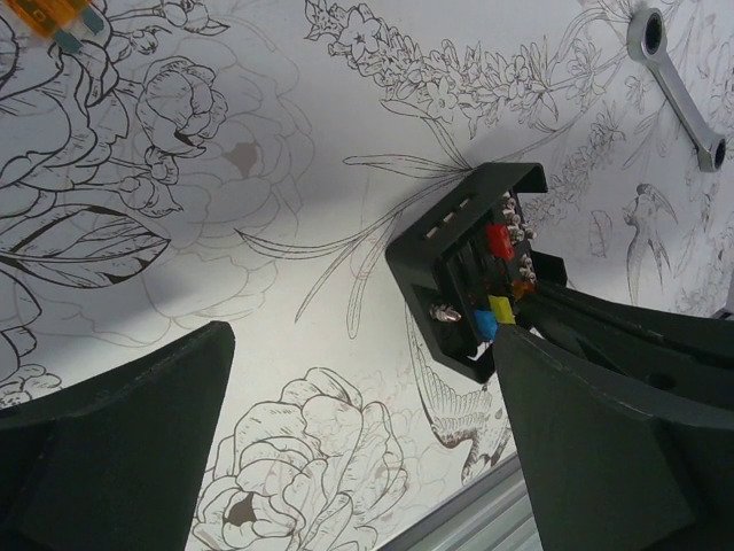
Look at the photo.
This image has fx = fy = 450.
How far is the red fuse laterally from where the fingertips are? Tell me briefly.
71 mm right to line up with the red fuse.
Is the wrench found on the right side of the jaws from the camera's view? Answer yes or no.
Yes.
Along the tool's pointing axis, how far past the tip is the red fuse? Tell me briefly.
Estimated 76 mm.
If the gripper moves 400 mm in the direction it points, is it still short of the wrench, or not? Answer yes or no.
No.
